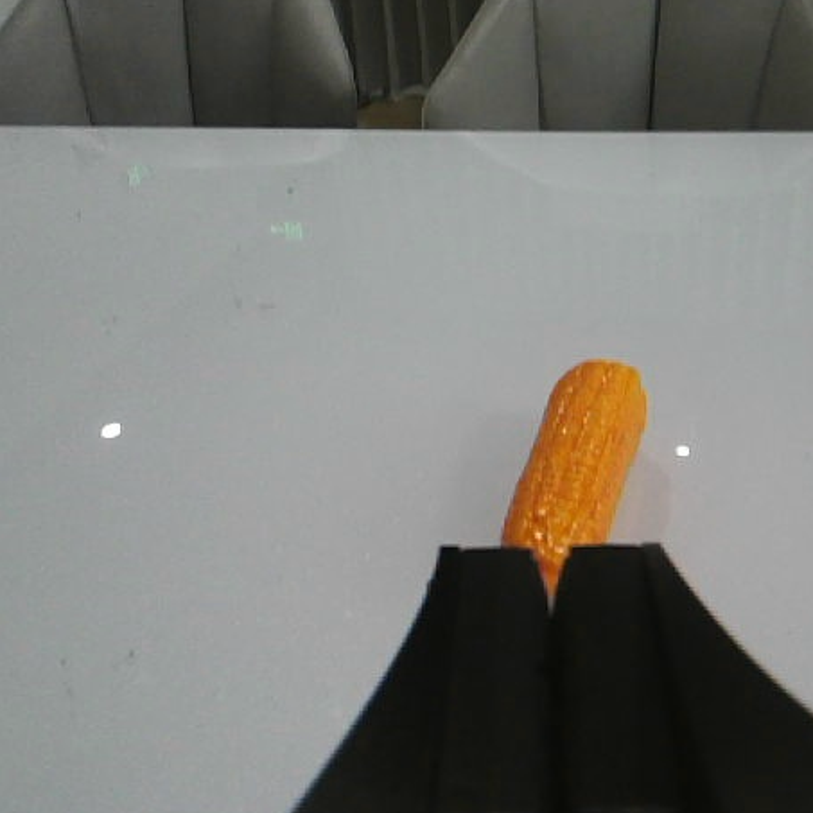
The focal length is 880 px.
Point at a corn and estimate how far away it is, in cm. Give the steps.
Position in the image: (569, 489)
Edges: (529, 459), (621, 490)
Span in the image = √((621 - 529)² + (490 - 459)²) = 97 px
True span ≈ 3.9 cm
Depth = focal length · true span / span in the image = 880 · 3.9 / 97 = 35.4 cm
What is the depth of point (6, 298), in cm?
58.3
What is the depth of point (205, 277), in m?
0.605
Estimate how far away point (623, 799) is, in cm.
7.4
